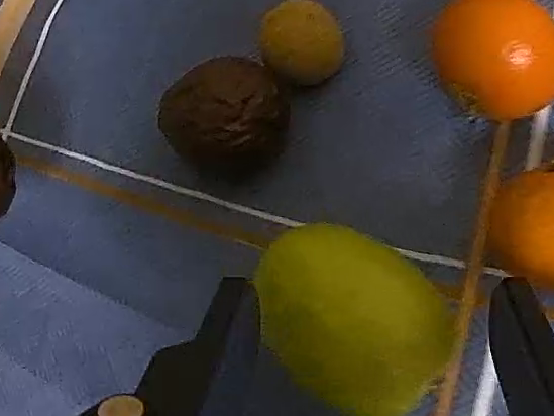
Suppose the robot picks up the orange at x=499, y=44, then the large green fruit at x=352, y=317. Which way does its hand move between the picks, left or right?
left
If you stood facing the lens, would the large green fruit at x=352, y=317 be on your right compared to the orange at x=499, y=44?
yes
